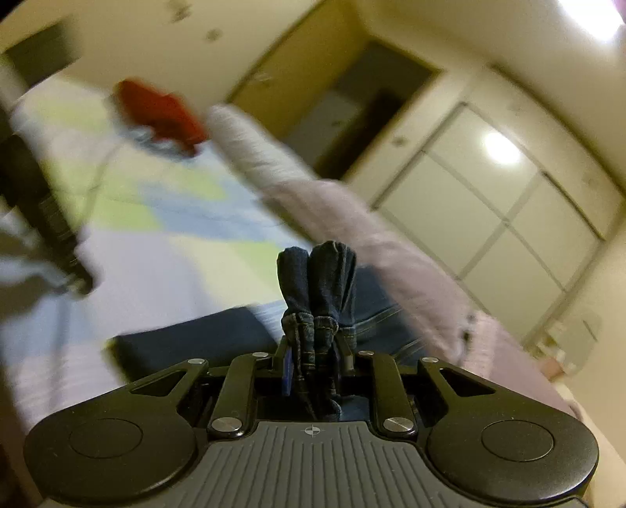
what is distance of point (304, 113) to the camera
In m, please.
2.347 m.
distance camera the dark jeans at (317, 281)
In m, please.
0.148 m.
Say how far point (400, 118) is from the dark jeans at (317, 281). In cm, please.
245.6 cm.
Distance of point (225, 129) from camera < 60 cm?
No.
